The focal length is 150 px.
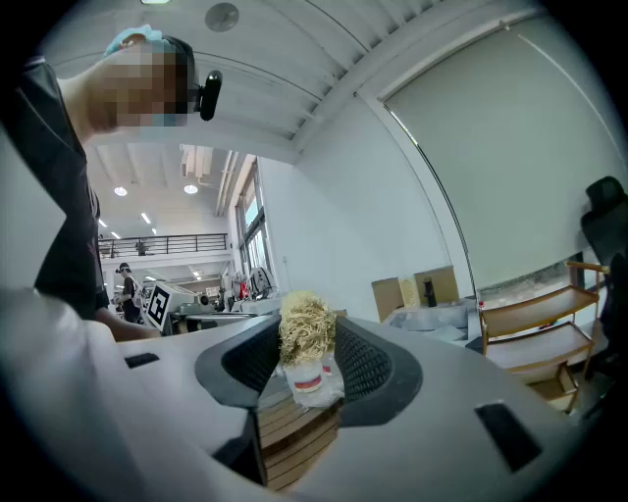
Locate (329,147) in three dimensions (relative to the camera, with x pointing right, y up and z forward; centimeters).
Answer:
(19.1, 106.2, 140.3)

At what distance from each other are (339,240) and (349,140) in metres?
0.970

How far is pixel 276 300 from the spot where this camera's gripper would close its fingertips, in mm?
1360

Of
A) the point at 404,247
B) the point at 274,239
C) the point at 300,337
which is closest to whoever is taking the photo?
the point at 300,337

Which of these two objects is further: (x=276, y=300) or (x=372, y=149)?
(x=276, y=300)

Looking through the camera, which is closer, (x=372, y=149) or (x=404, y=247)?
(x=404, y=247)

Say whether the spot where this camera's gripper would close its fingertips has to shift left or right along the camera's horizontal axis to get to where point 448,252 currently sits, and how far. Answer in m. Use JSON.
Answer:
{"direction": "right", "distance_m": 0.825}

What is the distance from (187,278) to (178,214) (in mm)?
2759

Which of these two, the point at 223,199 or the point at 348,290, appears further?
the point at 223,199

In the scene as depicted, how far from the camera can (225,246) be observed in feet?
20.384

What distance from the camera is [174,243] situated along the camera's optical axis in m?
4.834

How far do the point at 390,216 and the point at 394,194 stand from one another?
0.163 m

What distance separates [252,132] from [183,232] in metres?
5.856

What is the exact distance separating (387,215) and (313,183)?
0.950 m

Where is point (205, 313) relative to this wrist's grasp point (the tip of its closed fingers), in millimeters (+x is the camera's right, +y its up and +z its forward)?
(-174, -61, 102)

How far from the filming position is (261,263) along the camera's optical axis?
3.835 metres

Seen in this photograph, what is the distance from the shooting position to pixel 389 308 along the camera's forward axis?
1014 mm

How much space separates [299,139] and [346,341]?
2.093 meters

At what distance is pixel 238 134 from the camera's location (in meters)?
1.375

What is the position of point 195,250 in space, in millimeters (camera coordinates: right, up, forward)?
(-4930, -157, 5384)

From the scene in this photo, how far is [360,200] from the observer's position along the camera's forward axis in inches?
46.90

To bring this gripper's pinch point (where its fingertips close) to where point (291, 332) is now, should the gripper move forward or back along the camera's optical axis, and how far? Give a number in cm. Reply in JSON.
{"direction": "back", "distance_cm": 2.0}

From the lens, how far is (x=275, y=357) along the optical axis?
85 millimetres

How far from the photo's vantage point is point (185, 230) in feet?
16.662

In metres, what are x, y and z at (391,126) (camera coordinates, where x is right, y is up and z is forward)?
(0.608, 0.917, 0.865)

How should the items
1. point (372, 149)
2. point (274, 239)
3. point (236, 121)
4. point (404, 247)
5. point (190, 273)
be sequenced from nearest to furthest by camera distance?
point (404, 247)
point (372, 149)
point (236, 121)
point (274, 239)
point (190, 273)

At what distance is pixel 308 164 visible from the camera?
5.481 ft
